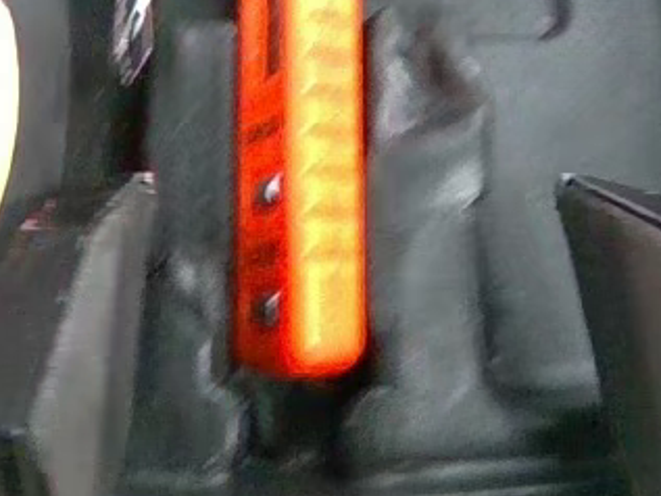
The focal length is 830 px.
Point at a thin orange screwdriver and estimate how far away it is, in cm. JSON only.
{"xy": [305, 32], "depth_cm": 10.5}
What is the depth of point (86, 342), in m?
0.074
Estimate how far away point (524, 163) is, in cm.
11.7
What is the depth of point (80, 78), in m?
0.117
